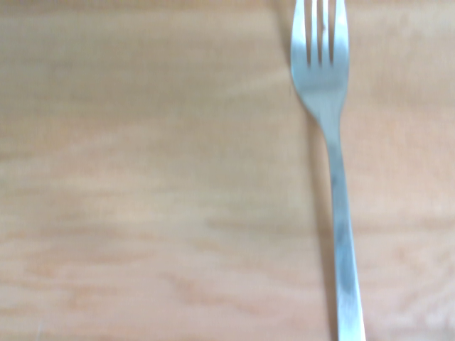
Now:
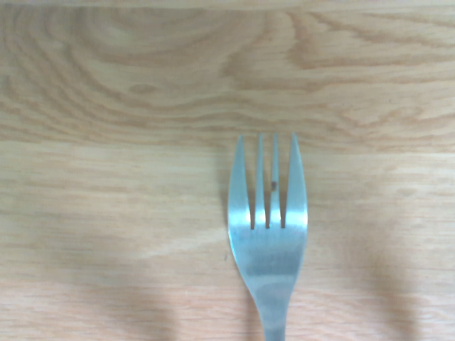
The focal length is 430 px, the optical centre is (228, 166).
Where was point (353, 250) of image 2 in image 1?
[384, 80]
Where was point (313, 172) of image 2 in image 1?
[350, 24]
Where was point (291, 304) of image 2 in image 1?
[341, 121]
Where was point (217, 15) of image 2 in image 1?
out of view
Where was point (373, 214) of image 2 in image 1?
[396, 52]
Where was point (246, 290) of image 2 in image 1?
[306, 114]
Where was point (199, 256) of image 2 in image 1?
[269, 92]
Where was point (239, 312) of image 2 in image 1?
[302, 133]
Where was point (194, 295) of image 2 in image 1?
[268, 121]
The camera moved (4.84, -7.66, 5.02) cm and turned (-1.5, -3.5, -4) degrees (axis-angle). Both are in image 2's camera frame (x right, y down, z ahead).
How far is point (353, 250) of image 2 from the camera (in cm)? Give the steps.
Match in image 1: (384, 80)
Lens distortion: small
Corrected for the turn = (384, 80) rotated by (1.5, 3.5, 4) degrees = (422, 78)
Parallax in y = 78 - 250 = -172 px
Pixels from centre = 78 - 166 = -88 px
Depth = (focal length · move down - pixels from centre · move ahead) / parallax = (430 · (-7.66) - (-88) · 5.02) / (-172) = (-3293.8 - (-441.76)) / (-172) = -2852.04 / (-172) = 16.6 cm
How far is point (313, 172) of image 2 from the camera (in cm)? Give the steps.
Match in image 1: (350, 24)
Lens distortion: small
Corrected for the turn = (350, 24) rotated by (1.5, 3.5, 4) degrees = (391, 18)
Parallax in y = 18 - 172 = -154 px
Pixels from centre = 18 - 166 = -148 px
Depth = (focal length · move down - pixels from centre · move ahead) / parallax = (430 · (-7.66) - (-148) · 5.02) / (-154) = (-3293.8 - (-742.96)) / (-154) = -2550.84 / (-154) = 16.6 cm
